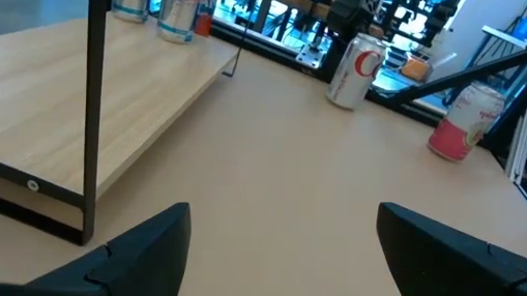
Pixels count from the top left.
Prompt: What is the distance between the camera and the shelf plank located at <3, 82>, in cm? Tell me briefly.
Response: 27.0 cm, roughly.

Prompt: I'm the arm. In my wrist camera, how far is the shelf plank located at <3, 82> above or below where I'm pointing, in cm? Tell me briefly.
Response: Estimate: 2.2 cm up.

Prompt: Would the gripper have to move left or right to meet the shelf plank located at <3, 82>? Tell me briefly.
Response: Confirmed: left.

